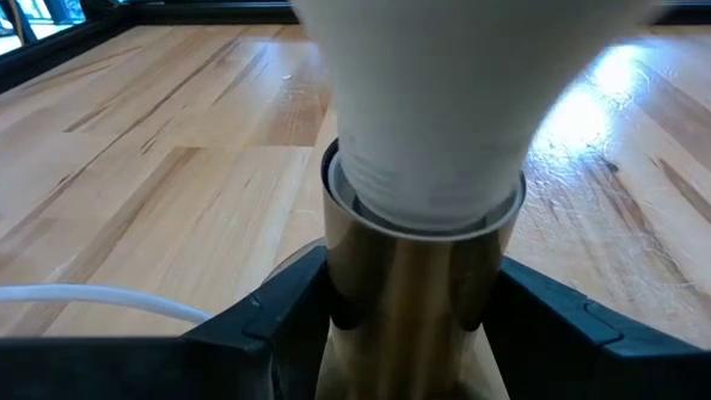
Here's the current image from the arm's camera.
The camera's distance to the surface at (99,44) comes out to 17 inches.
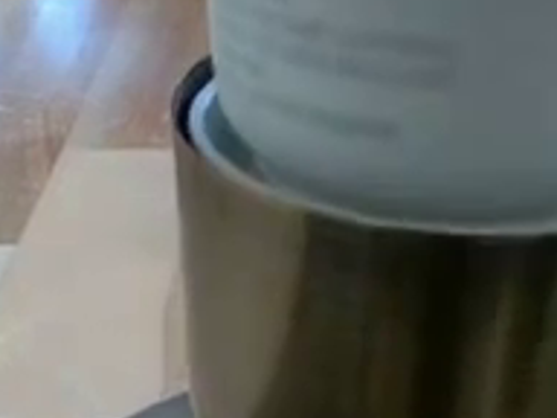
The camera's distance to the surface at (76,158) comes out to 10 inches.
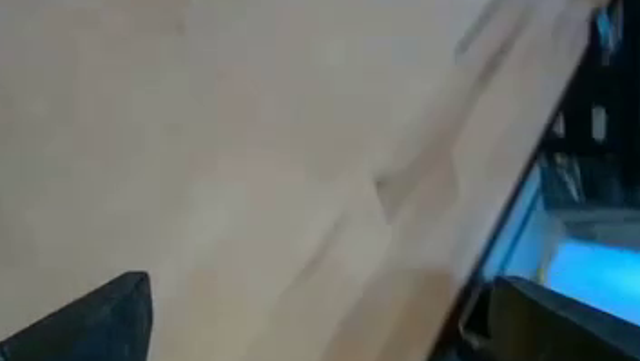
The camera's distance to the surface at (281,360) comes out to 9 inches.
